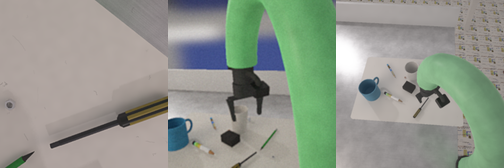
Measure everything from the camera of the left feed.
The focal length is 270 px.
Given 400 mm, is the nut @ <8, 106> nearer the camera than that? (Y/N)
Y.
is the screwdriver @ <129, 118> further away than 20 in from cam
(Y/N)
N.
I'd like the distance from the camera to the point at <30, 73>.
27.0 cm.
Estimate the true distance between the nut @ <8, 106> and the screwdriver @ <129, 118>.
12.2 cm.
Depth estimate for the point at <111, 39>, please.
26.2 cm.
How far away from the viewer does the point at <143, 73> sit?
26.8 cm.
